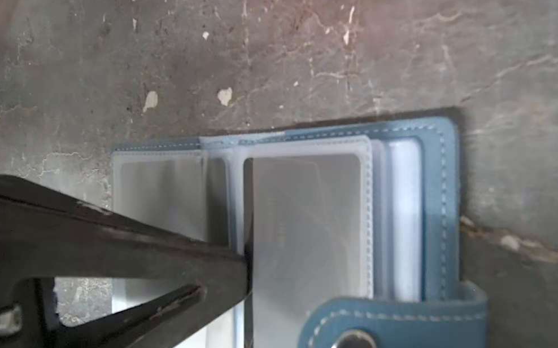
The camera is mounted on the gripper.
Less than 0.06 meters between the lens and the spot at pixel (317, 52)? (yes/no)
no

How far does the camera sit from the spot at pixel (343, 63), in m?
roughly 0.120 meters

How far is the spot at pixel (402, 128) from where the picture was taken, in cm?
roughly 10.0 centimeters

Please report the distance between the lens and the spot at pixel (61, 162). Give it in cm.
roughly 25.8 centimeters

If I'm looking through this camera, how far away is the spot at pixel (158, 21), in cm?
roughly 18.9 centimeters

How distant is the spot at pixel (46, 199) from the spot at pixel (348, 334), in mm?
roughly 98 millimeters

